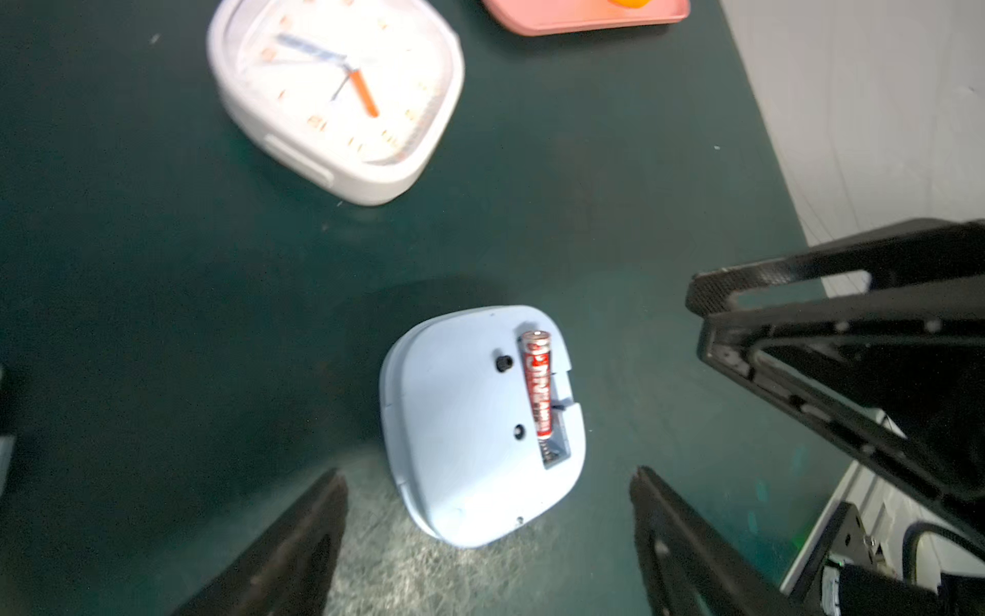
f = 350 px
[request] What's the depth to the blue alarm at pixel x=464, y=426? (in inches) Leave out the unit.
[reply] 5.4
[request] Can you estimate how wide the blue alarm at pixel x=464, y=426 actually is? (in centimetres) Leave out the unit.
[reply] 9.0
